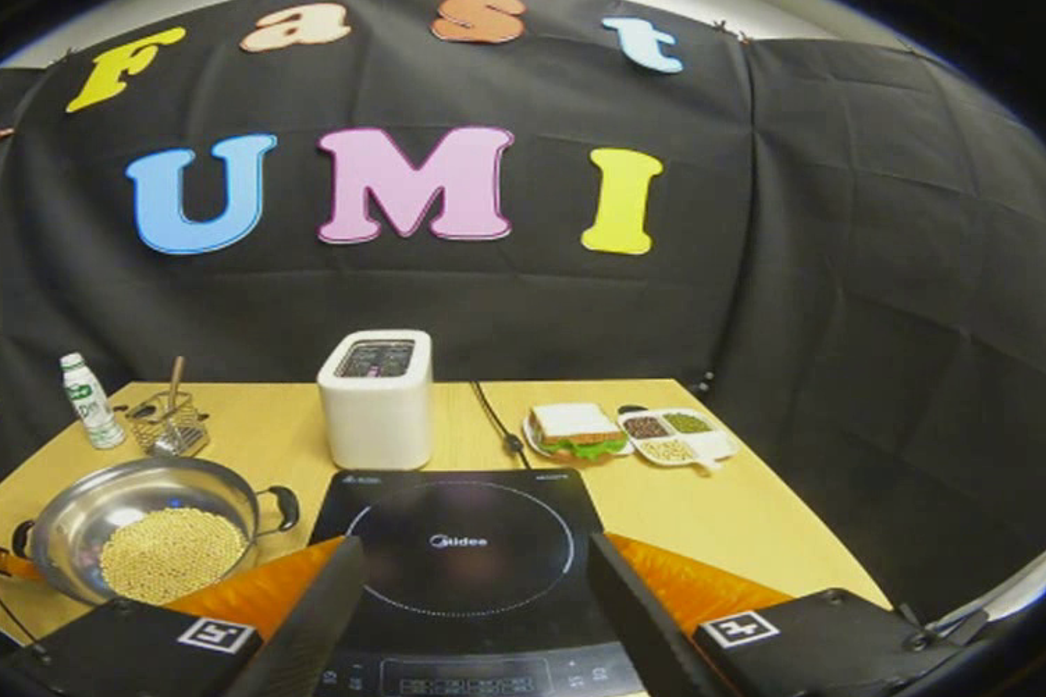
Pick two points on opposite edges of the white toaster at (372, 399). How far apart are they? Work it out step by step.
True span ≈ 12.3 cm
Opposite edges: (322, 399), (430, 399)
Span in the image = 430 − 322 = 108 px
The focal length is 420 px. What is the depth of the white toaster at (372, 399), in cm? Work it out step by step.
Depth = focal length × true span / span in the image = 420 × 12.3 / 108 = 47.8 cm
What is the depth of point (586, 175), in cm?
66.2
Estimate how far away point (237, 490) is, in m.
0.375
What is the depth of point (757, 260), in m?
0.745
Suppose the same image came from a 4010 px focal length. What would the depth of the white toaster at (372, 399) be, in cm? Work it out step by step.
Depth = focal length × true span / span in the image = 4010 × 12.3 / 108 = 456.7 cm
